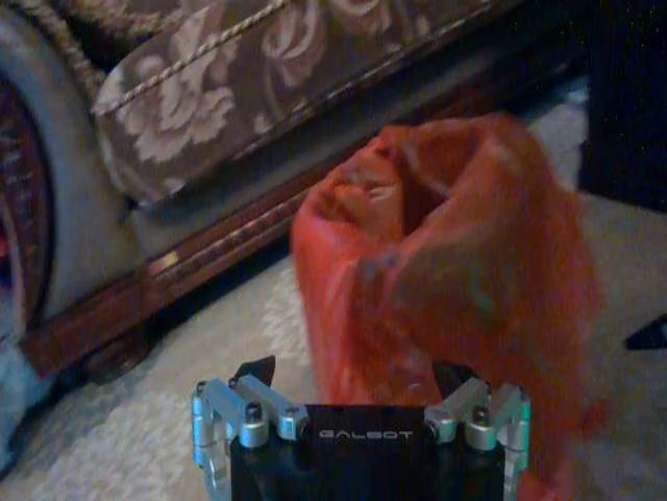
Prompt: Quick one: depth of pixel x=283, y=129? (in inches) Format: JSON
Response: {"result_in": 28.0}

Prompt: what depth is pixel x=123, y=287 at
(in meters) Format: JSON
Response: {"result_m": 0.731}

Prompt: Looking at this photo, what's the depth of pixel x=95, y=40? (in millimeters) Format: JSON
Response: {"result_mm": 682}

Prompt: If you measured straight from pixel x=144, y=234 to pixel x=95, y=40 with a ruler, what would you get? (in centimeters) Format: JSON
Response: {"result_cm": 30.4}

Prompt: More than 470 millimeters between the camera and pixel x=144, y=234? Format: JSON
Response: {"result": true}

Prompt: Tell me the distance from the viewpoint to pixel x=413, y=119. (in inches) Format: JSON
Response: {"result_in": 35.5}

